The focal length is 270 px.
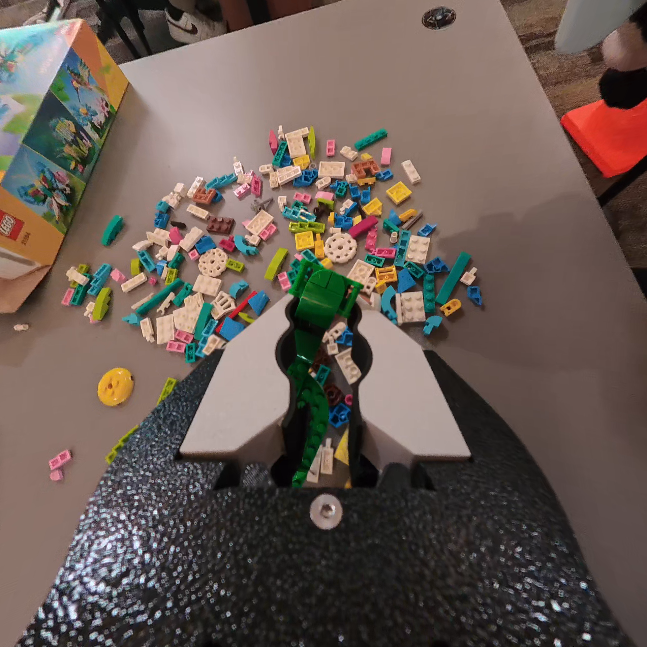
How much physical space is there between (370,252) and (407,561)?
213 mm

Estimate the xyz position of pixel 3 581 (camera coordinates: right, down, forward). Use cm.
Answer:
(-24.0, 19.3, 20.4)

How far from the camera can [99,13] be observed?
1498 millimetres

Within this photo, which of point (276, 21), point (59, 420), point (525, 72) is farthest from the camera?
point (276, 21)

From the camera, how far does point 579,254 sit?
8.11 inches

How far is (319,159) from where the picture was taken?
26.8 centimetres

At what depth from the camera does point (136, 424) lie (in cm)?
22.3

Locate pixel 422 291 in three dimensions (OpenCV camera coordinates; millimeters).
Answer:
(79, -26, 217)

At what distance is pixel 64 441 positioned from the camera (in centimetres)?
22.8

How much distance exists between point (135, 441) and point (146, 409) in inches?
7.64

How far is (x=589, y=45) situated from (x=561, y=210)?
0.416 feet

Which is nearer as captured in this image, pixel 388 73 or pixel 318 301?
pixel 318 301

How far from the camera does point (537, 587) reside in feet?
0.136

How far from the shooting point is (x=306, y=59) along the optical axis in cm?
30.9

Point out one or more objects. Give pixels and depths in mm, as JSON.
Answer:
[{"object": "lego box", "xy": [45, 147], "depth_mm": 266}, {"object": "grey table", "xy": [420, 105], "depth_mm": 267}, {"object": "curved studded stem", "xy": [313, 413], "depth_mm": 152}, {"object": "green lego assembly", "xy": [320, 297], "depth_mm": 113}]

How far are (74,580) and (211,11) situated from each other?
88.89 inches

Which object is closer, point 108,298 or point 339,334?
point 339,334

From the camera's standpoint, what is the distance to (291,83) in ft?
0.992
